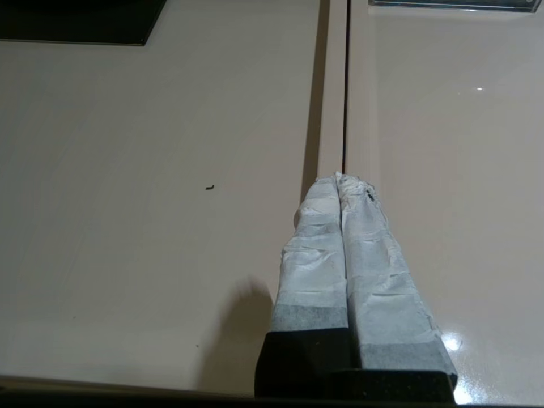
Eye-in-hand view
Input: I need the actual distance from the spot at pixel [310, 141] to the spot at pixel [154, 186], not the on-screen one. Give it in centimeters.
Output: About 10.2 cm apart.
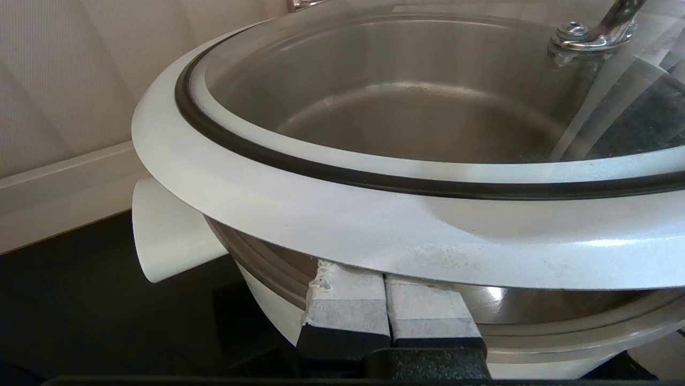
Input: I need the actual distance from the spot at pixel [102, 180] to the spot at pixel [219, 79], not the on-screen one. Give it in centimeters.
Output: About 27.5 cm apart.
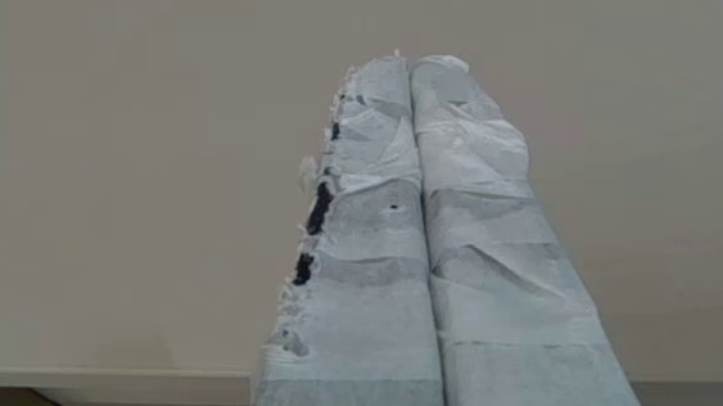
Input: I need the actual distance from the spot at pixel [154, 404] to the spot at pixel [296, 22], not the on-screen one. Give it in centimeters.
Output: About 12.4 cm apart.
